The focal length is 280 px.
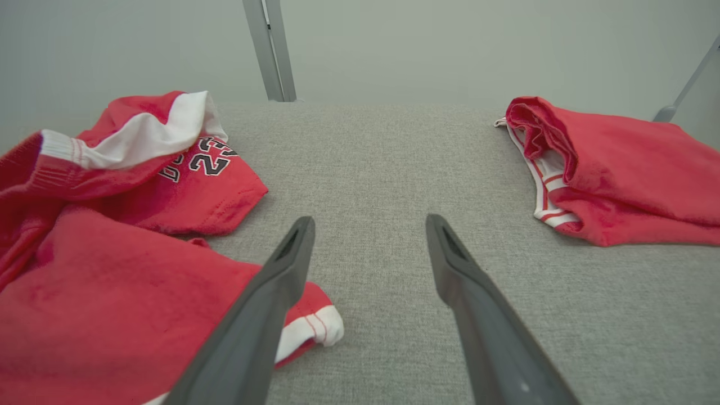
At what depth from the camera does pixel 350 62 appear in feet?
2.077

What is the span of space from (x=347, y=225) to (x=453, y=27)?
575 millimetres

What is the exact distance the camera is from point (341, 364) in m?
0.136

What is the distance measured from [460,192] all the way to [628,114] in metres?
0.783

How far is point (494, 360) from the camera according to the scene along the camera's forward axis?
0.202 feet

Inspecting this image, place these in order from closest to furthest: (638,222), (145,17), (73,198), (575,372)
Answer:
1. (575,372)
2. (73,198)
3. (638,222)
4. (145,17)

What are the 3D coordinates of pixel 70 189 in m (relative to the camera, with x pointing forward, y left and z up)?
(0.158, 0.170, 0.007)

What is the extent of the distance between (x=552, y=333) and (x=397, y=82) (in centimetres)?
62.2

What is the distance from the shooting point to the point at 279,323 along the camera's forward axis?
0.249 ft

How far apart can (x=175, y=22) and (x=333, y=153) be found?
615 mm

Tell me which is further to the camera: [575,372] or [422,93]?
[422,93]

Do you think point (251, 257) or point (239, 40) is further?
point (239, 40)

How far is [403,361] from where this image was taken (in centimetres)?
13.7

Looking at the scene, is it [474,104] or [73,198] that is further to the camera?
[474,104]

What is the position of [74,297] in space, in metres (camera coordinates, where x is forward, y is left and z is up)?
(0.136, 0.145, -0.049)

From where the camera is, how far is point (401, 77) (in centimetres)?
65.0

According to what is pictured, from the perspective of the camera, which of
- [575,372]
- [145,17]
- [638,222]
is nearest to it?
[575,372]

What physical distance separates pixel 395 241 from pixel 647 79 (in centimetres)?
83.9

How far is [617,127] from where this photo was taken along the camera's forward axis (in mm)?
236

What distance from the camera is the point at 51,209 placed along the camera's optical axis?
171 mm

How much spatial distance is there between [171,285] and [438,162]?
217 mm

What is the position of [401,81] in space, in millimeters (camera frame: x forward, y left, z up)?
(655, -102, 283)

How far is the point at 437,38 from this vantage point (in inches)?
23.20
